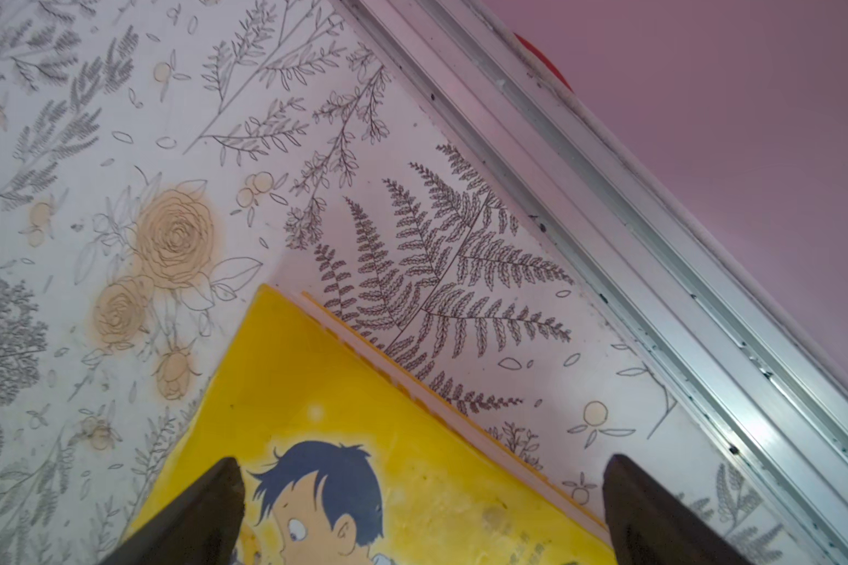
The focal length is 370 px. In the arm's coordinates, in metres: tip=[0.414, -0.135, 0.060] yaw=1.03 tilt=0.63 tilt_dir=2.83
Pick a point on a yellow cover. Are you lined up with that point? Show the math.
Yellow cover: pixel (471, 543)
Going straight down, the gripper lands at: (437, 451)
Error right in the image ≈ 0.011 m
Error up in the image ≈ -0.027 m
Image right, in the arm's axes = (cos(yaw), sin(yaw)) = (cos(1.03), sin(1.03)) = (0.515, 0.857)
Image up, in the arm's axes = (-sin(yaw), cos(yaw)) = (-0.857, 0.515)
Move = error right * image right + error up * image up = 0.011 * (0.515, 0.857) + (-0.027) * (-0.857, 0.515) = (0.029, -0.004) m
New position = tip + move = (0.414, -0.135) + (0.029, -0.004) = (0.443, -0.139) m
Length of the move = sqrt(0.029^2 + (-0.004)^2) = 0.029 m
Lined up (within 0.02 m)? 0.029 >= 0.02, so no
